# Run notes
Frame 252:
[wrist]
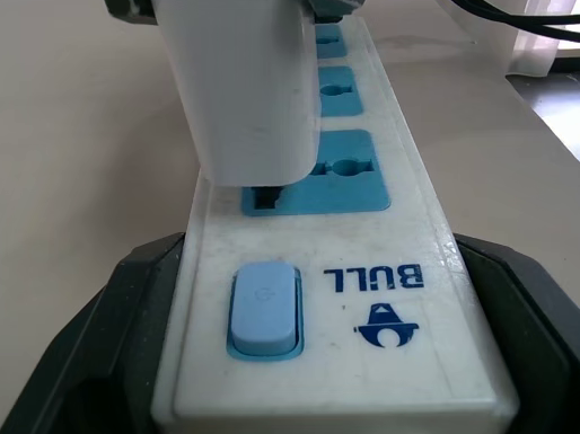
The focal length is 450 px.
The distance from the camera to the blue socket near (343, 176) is 10 cm.
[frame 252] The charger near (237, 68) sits 7 cm from the camera.
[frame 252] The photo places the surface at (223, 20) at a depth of 6 cm.
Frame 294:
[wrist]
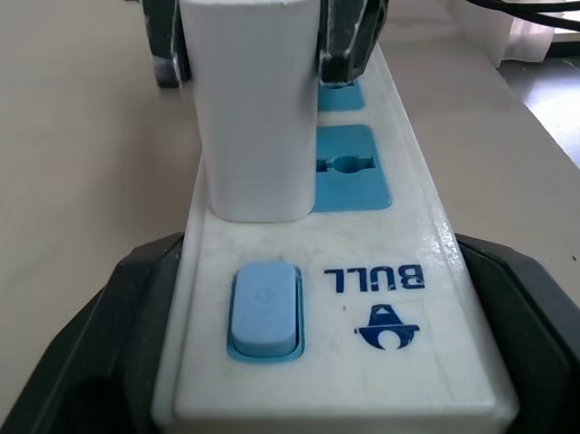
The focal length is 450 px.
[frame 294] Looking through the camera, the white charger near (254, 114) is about 7 cm away.
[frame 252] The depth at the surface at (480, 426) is 7 cm.
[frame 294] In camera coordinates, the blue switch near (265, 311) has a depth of 7 cm.
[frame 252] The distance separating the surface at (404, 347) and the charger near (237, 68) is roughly 5 cm.
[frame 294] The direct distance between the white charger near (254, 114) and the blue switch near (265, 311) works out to 3 cm.
